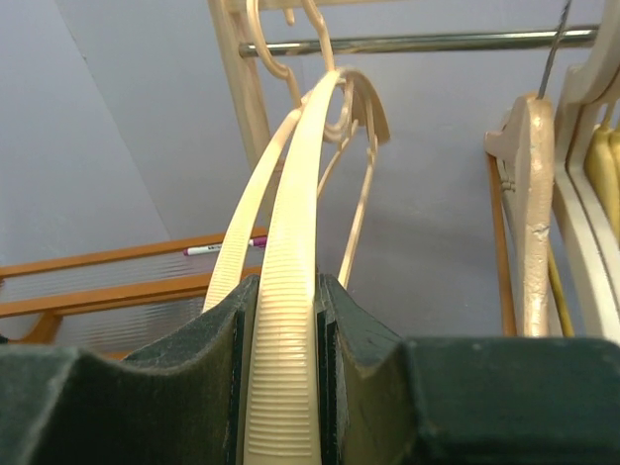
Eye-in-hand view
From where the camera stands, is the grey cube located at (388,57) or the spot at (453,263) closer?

not in this picture

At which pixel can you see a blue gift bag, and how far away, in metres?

no blue gift bag visible

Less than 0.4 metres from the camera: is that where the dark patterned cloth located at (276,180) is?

no dark patterned cloth visible

